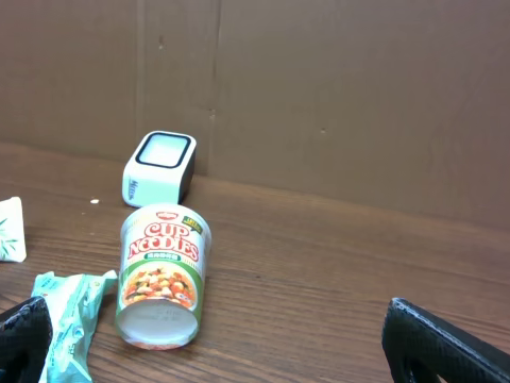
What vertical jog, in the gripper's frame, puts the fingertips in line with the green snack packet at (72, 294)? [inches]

You'd move 5.4 inches down.

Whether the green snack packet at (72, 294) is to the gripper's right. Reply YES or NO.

NO.

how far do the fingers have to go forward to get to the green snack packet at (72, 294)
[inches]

I'd say 6.5 inches.

